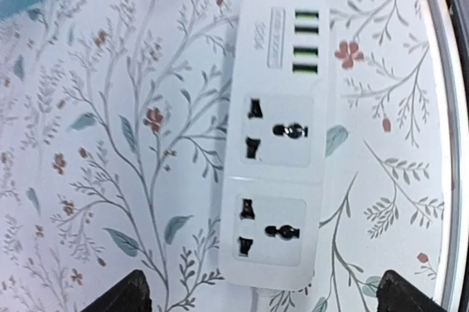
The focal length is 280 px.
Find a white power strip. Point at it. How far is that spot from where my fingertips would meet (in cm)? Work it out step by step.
Where the fingertips would meet: pixel (263, 291), depth ≈ 9.3 cm
White power strip: pixel (273, 182), depth ≈ 13.5 cm
Forward = object depth - fingertip depth = 13.5 - 9.3 = 4.2 cm
Right of the fingertips ≈ 0.5 cm
Down from the fingertips ≈ -3.5 cm
Distance = sqrt(forward^2 + right^2 + down^2) = sqrt(4.2^2 + 0.5^2 + (-3.5)^2) = 5.5 cm
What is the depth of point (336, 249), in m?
0.157
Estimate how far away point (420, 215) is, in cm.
15.1
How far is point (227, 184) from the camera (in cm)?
13.8
